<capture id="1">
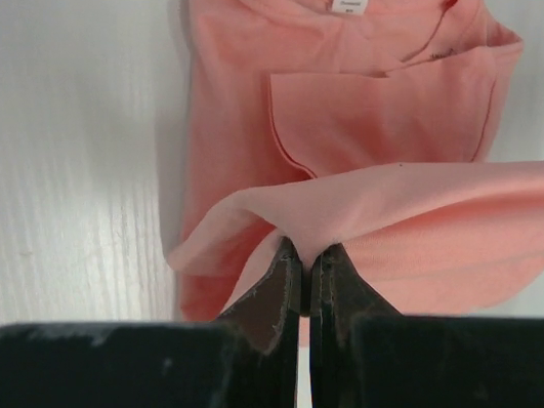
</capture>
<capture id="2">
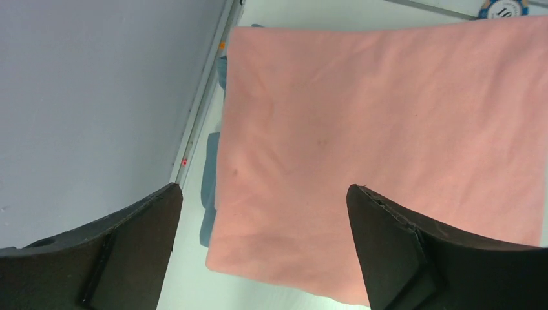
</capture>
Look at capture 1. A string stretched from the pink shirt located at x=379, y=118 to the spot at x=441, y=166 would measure 11.6 cm.
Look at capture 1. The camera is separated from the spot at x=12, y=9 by 20.8 cm.
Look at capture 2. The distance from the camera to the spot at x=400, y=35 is 23.8 cm.
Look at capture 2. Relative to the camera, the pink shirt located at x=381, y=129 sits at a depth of 23.9 cm.
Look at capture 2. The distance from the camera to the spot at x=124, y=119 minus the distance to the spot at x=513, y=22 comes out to 5.1 cm.
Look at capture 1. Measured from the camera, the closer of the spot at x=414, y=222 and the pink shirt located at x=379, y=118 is the spot at x=414, y=222.
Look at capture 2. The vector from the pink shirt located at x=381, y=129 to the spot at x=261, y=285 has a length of 22.2 cm.
